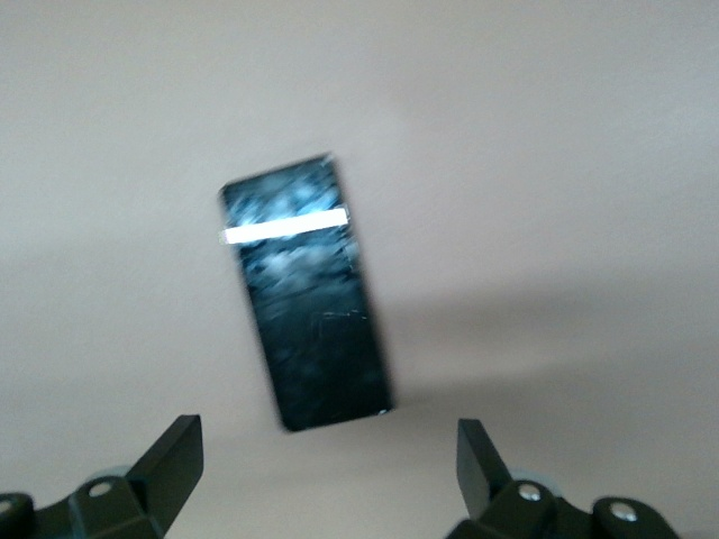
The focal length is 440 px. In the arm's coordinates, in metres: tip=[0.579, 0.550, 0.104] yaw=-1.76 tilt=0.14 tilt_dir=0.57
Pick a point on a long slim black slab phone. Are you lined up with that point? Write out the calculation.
Long slim black slab phone: at (288, 230)
Going straight down, the gripper lands at: (360, 366)
Error right in the picture ≈ -0.043 m
Error up in the picture ≈ 0.083 m
Picture right, in the arm's axes = (cos(yaw), sin(yaw)) = (cos(-1.76), sin(-1.76)) = (-0.188, -0.982)
Picture up, in the arm's axes = (-sin(yaw), cos(yaw)) = (0.982, -0.188)
Move = error right * picture right + error up * picture up = -0.043 * (-0.188, -0.982) + 0.083 * (0.982, -0.188) = (0.090, 0.027) m
Target = tip + move = (0.579, 0.550) + (0.090, 0.027) = (0.669, 0.577) m
Length of the move = sqrt(0.090^2 + 0.027^2) = 0.094 m
Lined up (within 0.02 m)? 0.094 >= 0.02, so no
